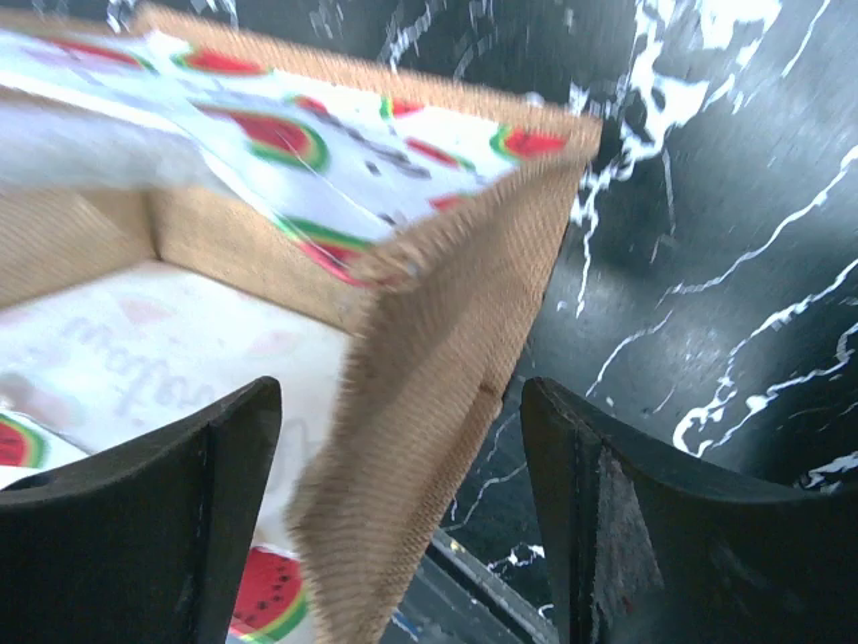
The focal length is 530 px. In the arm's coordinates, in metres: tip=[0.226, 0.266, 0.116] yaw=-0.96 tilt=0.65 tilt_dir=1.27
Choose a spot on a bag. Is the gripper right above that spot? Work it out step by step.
Bag: at (370, 506)
Where the gripper would land: (401, 386)
Offset right in the picture ≈ 0.002 m
Offset up in the picture ≈ -0.026 m
Picture right, in the arm's axes = (cos(yaw), sin(yaw)) = (cos(-0.96), sin(-0.96)) = (0.574, -0.819)
Picture up, in the arm's axes = (-sin(yaw), cos(yaw)) = (0.819, 0.574)
Move = offset right * picture right + offset up * picture up = 0.002 * (0.574, -0.819) + (-0.026) * (0.819, 0.574) = (-0.020, -0.017) m
New position = tip + move = (0.226, 0.266) + (-0.020, -0.017) = (0.206, 0.249) m
Length of the move = sqrt((-0.020)^2 + (-0.017)^2) = 0.026 m
Lined up (within 0.02 m)? 0.026 >= 0.02, so no
